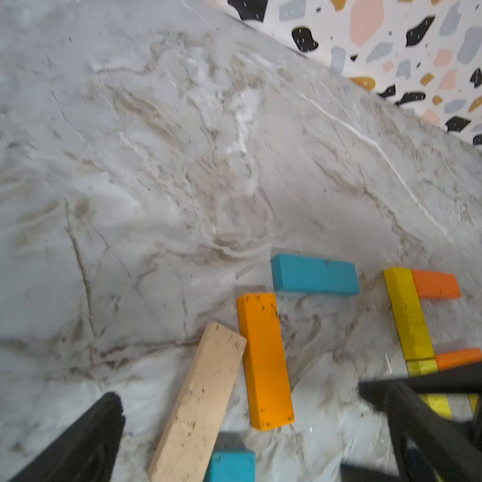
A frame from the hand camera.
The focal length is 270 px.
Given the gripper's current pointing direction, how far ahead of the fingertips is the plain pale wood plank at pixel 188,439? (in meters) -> 0.034 meters
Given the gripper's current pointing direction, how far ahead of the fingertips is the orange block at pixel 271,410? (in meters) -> 0.057 meters
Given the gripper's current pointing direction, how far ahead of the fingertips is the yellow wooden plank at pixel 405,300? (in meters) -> 0.171 meters
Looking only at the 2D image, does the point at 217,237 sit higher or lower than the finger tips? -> Higher
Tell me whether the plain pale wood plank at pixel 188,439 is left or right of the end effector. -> Left
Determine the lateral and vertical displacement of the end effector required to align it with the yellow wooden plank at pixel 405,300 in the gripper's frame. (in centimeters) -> Right 17.1 centimeters / down 8.6 centimeters
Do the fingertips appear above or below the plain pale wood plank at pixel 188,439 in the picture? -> Above
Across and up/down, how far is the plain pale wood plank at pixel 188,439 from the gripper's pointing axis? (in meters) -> Left 0.033 meters / down 0.078 meters
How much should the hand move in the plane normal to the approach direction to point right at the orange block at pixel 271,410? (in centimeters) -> Right 1.9 centimeters / down 8.7 centimeters
